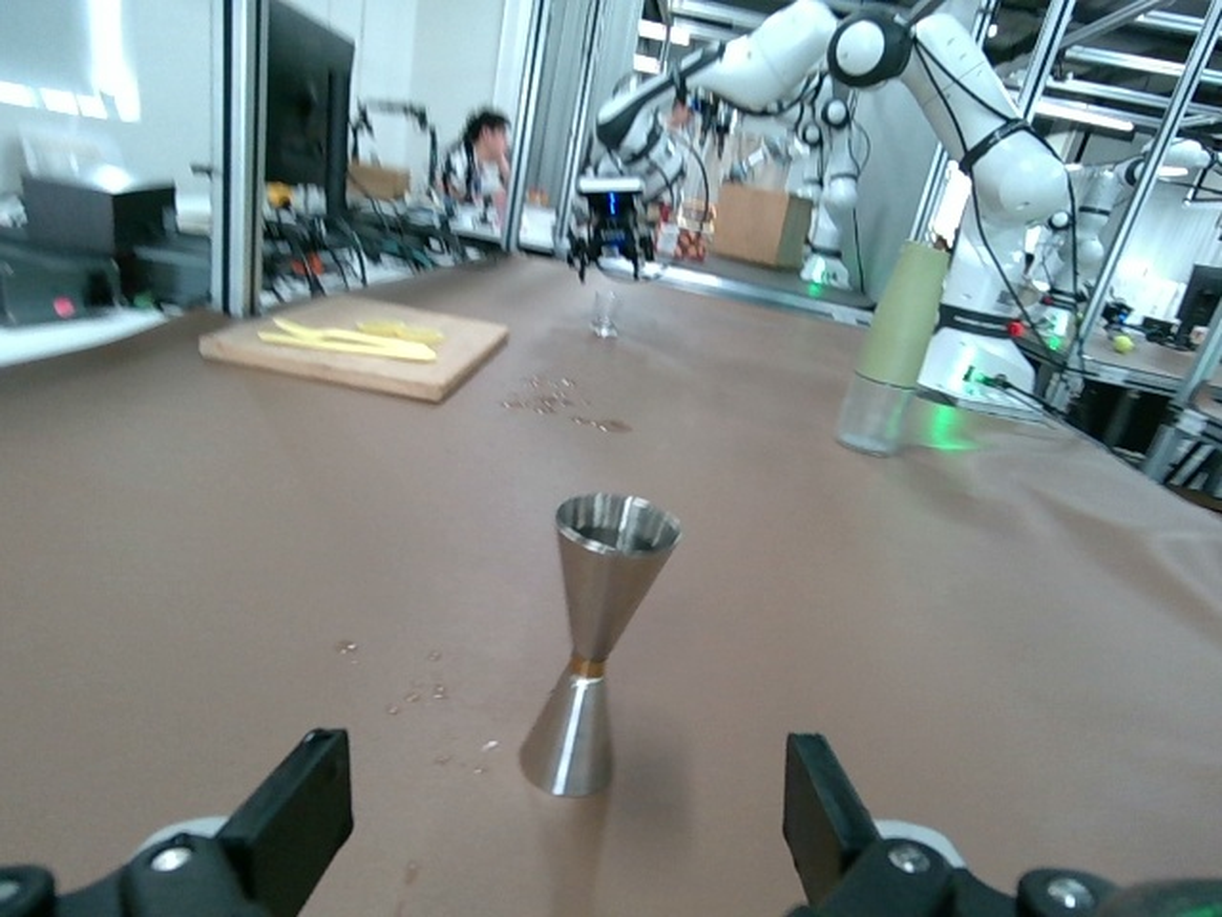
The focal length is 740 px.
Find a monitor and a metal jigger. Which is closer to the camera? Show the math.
Monitor: at (312, 56), depth ≈ 141.3 cm
Metal jigger: at (566, 744), depth ≈ 30.0 cm
Depths: 30.0 < 141.3
Answer: metal jigger
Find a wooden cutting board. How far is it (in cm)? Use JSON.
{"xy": [472, 339], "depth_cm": 92.1}
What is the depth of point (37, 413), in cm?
53.4
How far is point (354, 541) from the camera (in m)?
0.453
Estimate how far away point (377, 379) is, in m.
0.719
